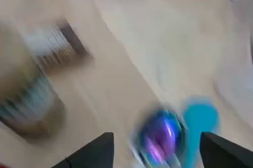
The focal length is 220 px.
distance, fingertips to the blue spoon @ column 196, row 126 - 0.11 m
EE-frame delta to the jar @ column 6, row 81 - left 0.10 m, up 0.02 m, forward 0.04 m
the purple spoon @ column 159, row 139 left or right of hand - right
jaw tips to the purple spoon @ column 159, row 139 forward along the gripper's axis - 0.07 m
